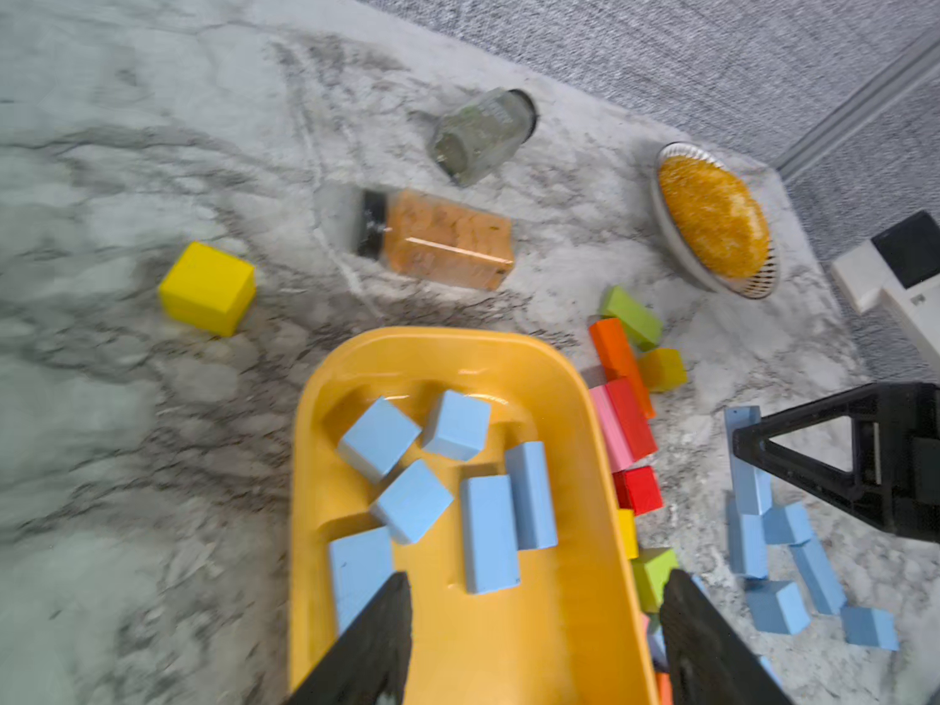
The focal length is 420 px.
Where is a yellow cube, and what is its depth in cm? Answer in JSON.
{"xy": [209, 289], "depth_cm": 21.0}
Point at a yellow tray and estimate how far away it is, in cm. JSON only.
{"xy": [533, 651], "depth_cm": 24.9}
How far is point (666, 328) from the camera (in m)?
0.429
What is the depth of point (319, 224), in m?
0.283
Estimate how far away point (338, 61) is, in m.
0.340
